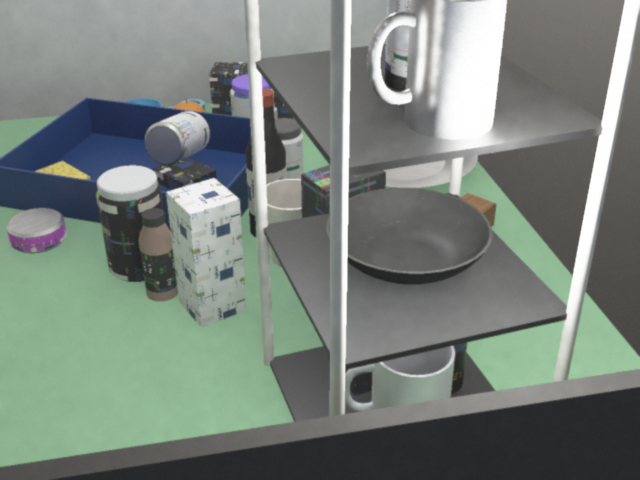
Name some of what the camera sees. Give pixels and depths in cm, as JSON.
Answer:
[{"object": "can", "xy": [177, 138], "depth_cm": 137.7}, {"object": "bottle", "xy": [157, 256], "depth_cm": 111.3}]

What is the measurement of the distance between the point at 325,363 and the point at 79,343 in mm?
322

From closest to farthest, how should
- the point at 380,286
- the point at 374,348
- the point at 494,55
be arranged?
1. the point at 494,55
2. the point at 374,348
3. the point at 380,286

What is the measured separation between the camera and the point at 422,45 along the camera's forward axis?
64.4cm

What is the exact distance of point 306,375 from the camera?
3.316 feet

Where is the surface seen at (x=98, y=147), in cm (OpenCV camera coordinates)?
(-41.7, -17.4, 156.4)

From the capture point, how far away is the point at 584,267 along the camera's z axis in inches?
29.89

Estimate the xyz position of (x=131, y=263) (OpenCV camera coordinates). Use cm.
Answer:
(-26.5, 3.3, 116.9)

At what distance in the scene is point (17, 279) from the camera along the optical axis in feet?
3.937

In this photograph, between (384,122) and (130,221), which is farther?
(130,221)

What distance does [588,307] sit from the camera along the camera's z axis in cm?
113.7

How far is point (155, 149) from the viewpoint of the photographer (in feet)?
4.580

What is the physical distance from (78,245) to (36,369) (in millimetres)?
289

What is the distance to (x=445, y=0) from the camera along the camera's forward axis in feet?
2.022

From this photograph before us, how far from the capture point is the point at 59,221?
1.270m

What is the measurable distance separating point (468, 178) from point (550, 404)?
2.734 feet

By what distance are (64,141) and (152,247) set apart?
52.7cm

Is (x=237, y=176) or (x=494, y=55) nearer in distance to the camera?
(x=494, y=55)
